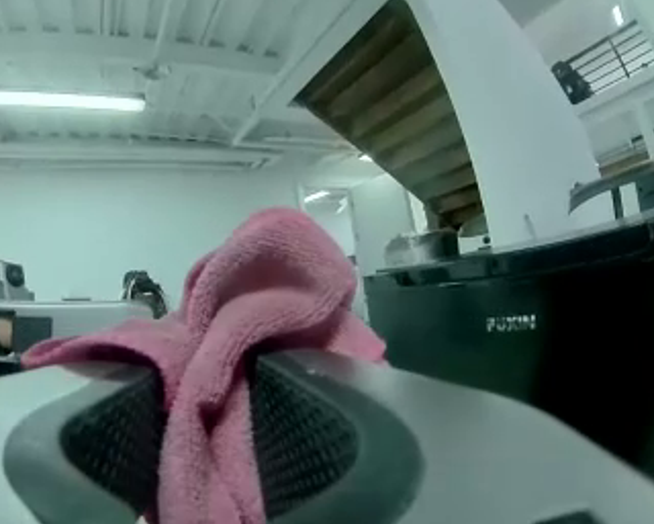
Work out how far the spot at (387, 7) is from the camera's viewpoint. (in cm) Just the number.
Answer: 166.1
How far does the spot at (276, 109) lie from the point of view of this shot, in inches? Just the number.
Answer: 99.8
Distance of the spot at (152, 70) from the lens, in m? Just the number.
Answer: 1.428
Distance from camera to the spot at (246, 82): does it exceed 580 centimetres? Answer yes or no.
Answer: no
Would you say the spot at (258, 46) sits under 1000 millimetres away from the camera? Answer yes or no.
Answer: no
